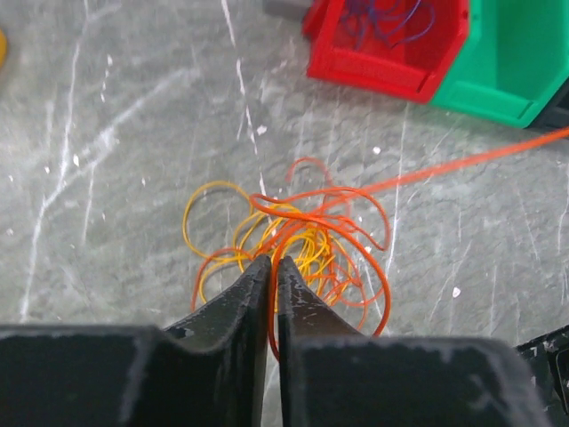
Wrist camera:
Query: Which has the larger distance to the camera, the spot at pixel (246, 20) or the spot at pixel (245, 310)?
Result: The spot at pixel (246, 20), by depth.
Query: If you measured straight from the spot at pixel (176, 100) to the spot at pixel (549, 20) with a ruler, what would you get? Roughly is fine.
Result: approx 36cm
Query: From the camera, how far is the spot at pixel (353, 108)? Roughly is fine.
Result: It's roughly 36cm from the lens.
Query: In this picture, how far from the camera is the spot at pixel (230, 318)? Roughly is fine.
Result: Around 8cm.
